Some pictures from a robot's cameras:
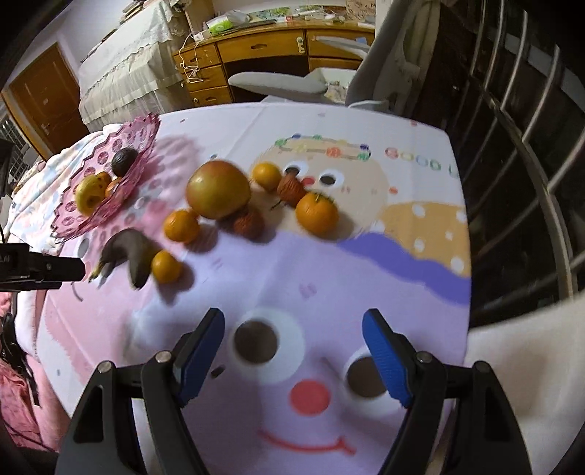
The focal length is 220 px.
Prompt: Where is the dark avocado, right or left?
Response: Left

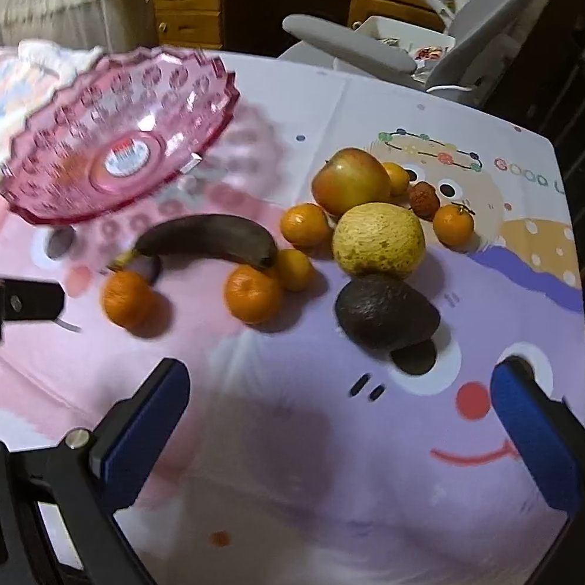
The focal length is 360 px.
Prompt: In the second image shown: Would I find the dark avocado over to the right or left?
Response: Right

